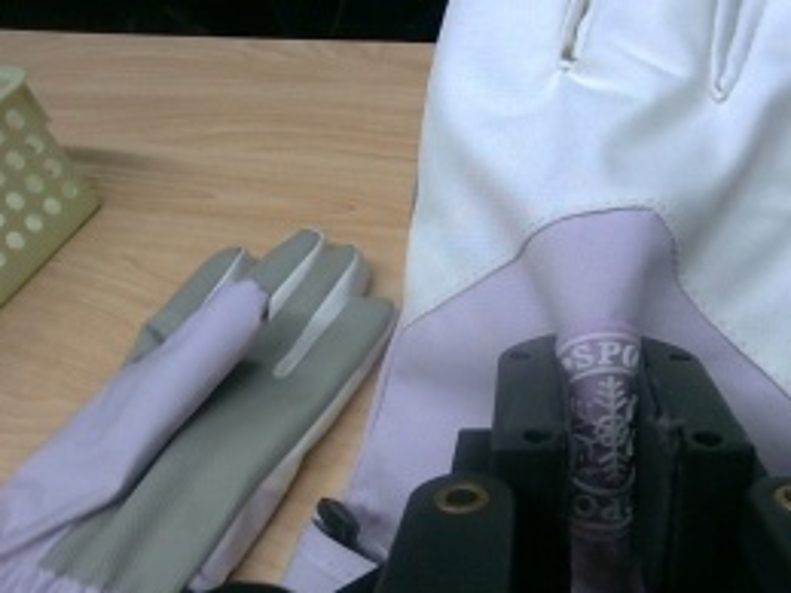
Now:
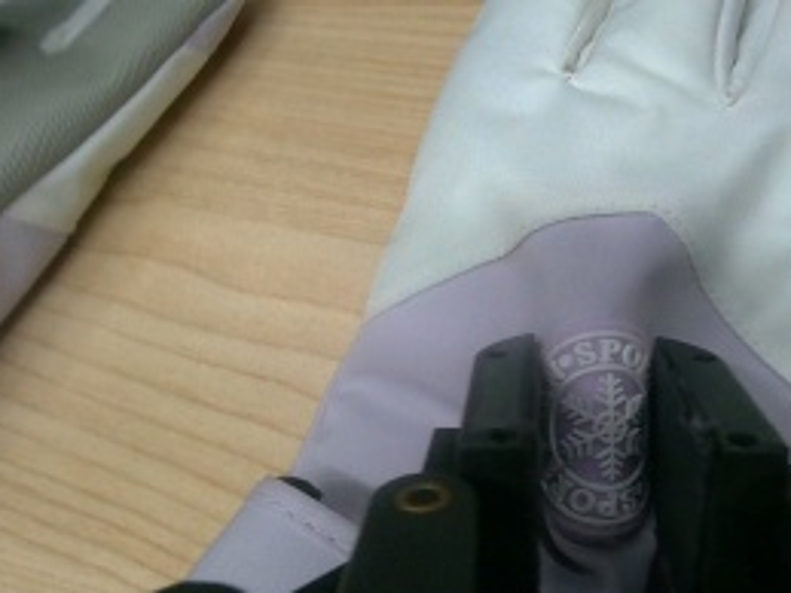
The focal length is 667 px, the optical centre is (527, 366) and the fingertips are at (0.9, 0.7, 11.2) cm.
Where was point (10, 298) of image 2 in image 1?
[255, 537]
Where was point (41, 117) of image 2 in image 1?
[280, 424]
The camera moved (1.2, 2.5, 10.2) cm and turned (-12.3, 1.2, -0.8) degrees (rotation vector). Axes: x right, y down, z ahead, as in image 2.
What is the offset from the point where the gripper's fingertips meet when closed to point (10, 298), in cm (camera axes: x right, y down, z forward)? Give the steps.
In image 1: (255, 537)
Lens distortion: small
Without the rotation = (255, 537) rotated by (12.3, -1.2, 0.8) degrees = (246, 387)
Parallax in x = 246 - 10 = 236 px
Pixels from centre = 246 - 527 = -281 px
Depth = (focal length * move right - pixels from centre * move ahead) / parallax = (667 * 1.2 - (-281) * 10.2) / 236 = (800.4 - (-2866.2)) / 236 = 3666.6 / 236 = 15.5 cm
Right of the camera = (x - centre x) * depth / focal length = (10 - 527) * 15.5 / 667 = -12.0 cm
Down from the camera = (y - centre y) * depth / focal length = (298 - 366) * 15.5 / 667 = -1.6 cm
From the fingertips = (right, down, depth) - fingertips = (-12.0, -1.6, 15.5) - (0.9, 0.7, 11.2) = (-12.9, -2.3, 4.3) cm
Between the fingers? no
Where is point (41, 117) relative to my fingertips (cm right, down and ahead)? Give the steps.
In image 1: (280, 424)
Lens distortion: small
Without the rotation = (280, 424) rotated by (12.3, -1.2, 0.8) degrees = (263, 276)
Parallax in x = 263 - 41 = 222 px
Pixels from centre = 263 - 527 = -264 px
Depth = (focal length * move right - pixels from centre * move ahead) / parallax = (667 * 1.2 - (-264) * 10.2) / 222 = (800.4 - (-2692.8)) / 222 = 3493.2 / 222 = 15.7 cm
Right of the camera ≈ -11.6 cm
Down from the camera ≈ -5.9 cm
From the fingertips = (right, down, depth) - fingertips = (-11.6, -5.9, 15.7) - (0.9, 0.7, 11.2) = (-12.5, -6.6, 4.5) cm
Between the fingers? no
